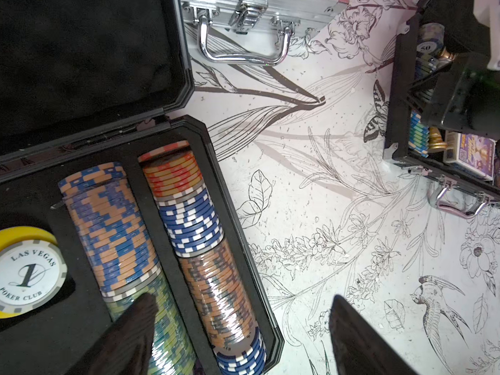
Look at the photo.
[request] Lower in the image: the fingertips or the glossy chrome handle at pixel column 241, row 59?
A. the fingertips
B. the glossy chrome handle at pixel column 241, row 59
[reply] A
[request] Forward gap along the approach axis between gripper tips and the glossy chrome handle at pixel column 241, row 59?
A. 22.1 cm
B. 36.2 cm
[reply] A
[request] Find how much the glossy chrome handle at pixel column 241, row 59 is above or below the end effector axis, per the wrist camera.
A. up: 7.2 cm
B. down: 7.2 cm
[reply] A
